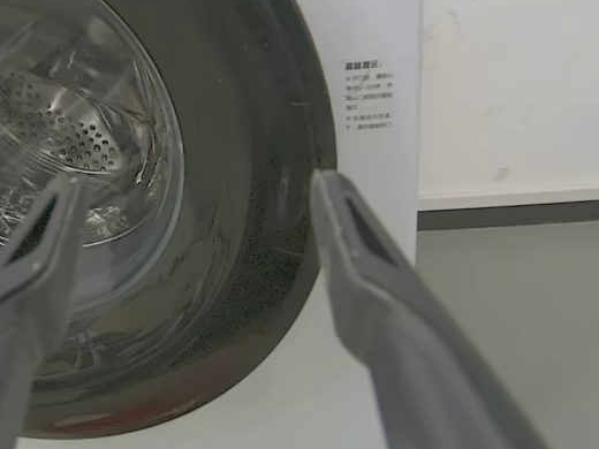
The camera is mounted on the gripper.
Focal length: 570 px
Query: Which of the two, the surface at (5, 138) or the surface at (537, 190), is further from the camera?
Result: the surface at (537, 190)
Query: Is the separation between the surface at (305, 406) and the camera under 22 cm? True or false?
Result: false
Query: Depth to the surface at (222, 411), please.
Result: 52.1 cm
Query: The surface at (166, 365) or the surface at (46, 446), farther from camera?
Result: the surface at (46, 446)
Query: Give the depth of the surface at (518, 24) relative to the camera.
Result: 83.9 cm
